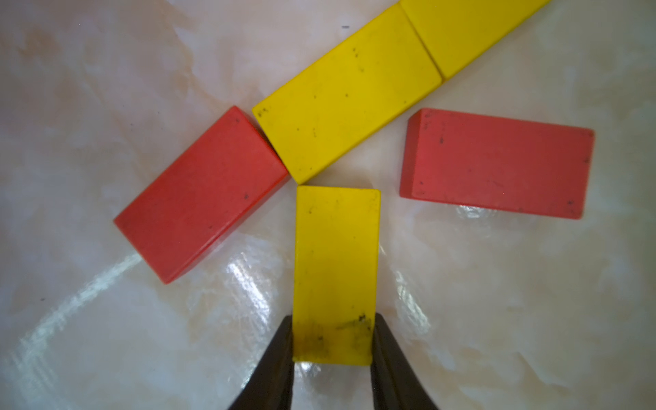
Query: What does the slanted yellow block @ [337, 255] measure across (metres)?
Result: Approx. 0.030 metres.
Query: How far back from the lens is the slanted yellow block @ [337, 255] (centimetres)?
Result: Approx. 8.3 centimetres.
